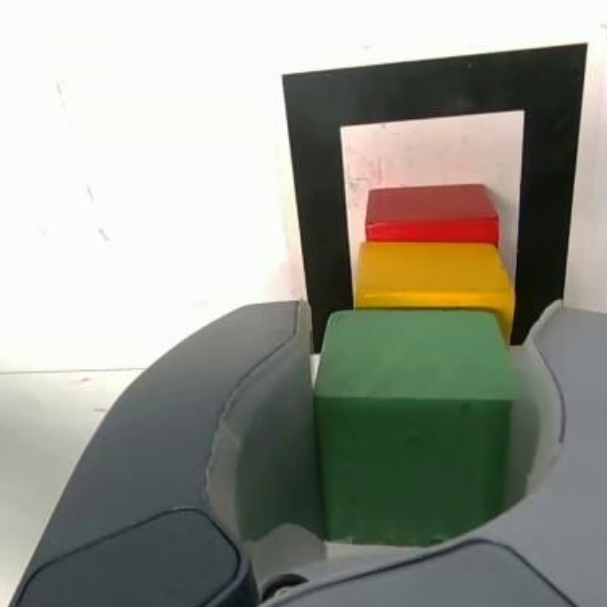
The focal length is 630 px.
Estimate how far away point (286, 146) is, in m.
0.221
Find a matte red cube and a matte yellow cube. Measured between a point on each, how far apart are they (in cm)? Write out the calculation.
Matte red cube: at (444, 212), depth ≈ 19.5 cm
Matte yellow cube: at (397, 275), depth ≈ 17.4 cm
Gap across the image ≈ 2.9 cm
Depth gap = 19.5 − 17.4 = 2.1 cm
Straight-line distance = √(gap across the image² + depth gap²) = √(2.9² + 2.1²) = 3.6 cm
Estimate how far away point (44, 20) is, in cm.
20.9
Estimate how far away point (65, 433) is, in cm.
29.7
